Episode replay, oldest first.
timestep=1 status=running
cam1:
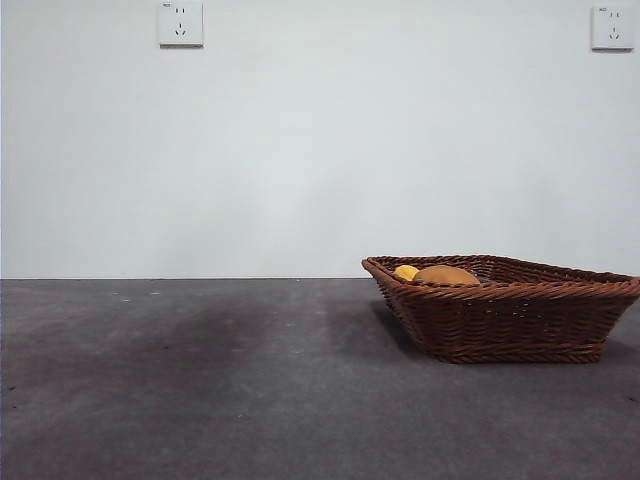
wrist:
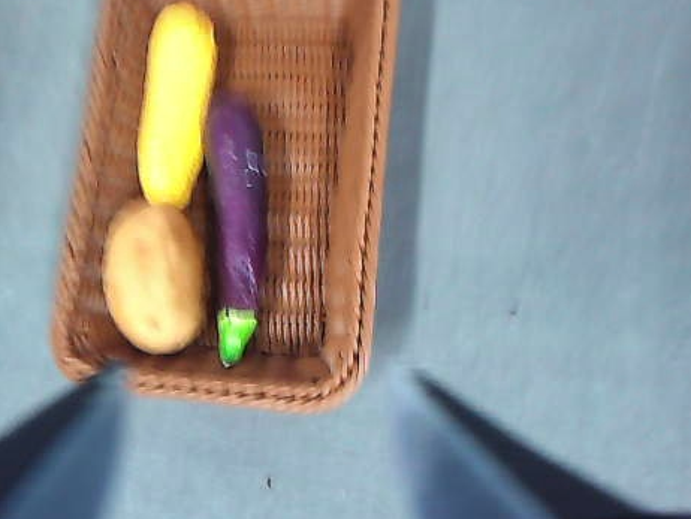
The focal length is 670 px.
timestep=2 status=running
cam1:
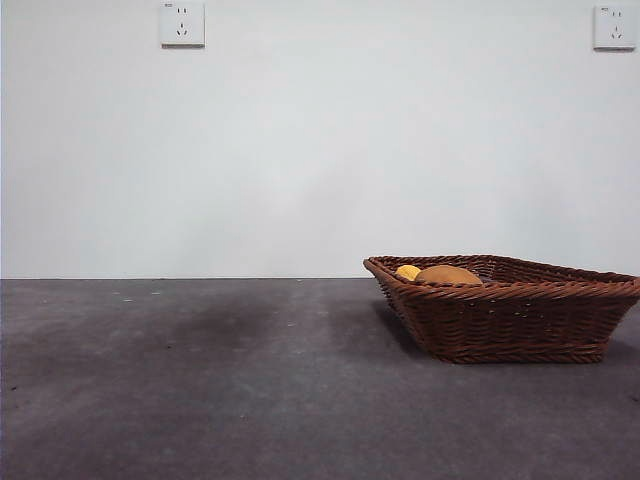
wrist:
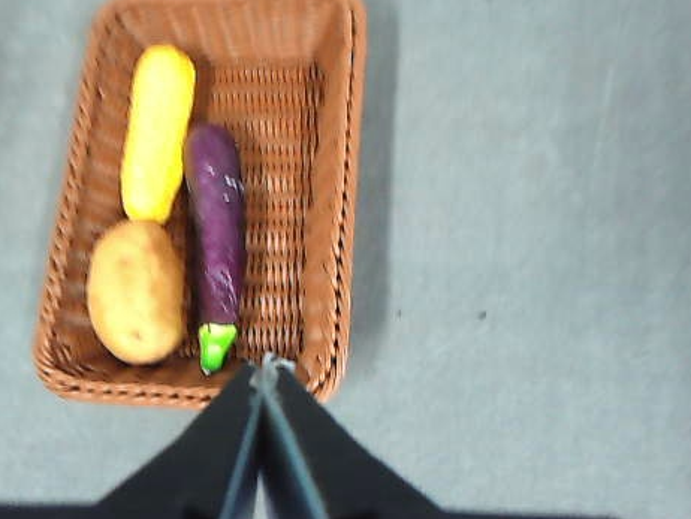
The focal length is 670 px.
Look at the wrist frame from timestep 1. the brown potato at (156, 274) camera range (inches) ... 15.9
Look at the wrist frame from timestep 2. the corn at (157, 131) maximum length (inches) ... 5.1
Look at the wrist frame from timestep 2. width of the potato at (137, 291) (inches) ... 2.4
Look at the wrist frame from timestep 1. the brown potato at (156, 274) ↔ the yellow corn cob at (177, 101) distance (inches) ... 4.7
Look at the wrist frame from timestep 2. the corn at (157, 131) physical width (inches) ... 1.6
